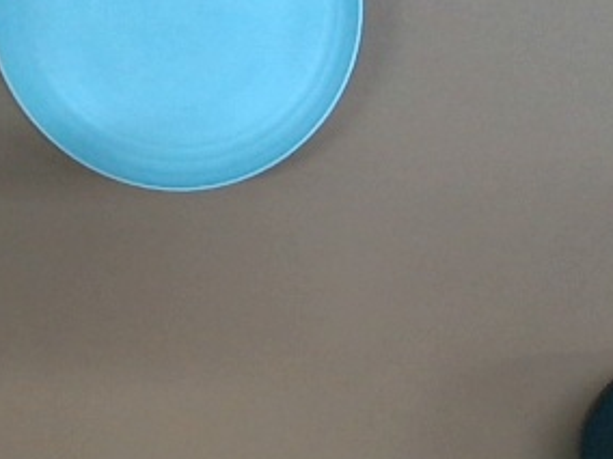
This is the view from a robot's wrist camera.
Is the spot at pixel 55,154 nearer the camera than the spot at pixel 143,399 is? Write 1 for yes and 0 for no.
1

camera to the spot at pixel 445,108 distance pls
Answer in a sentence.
The image puts the spot at pixel 445,108 at a depth of 48.8 cm.

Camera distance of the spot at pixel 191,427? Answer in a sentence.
The scene depth at the spot at pixel 191,427 is 57.7 cm.

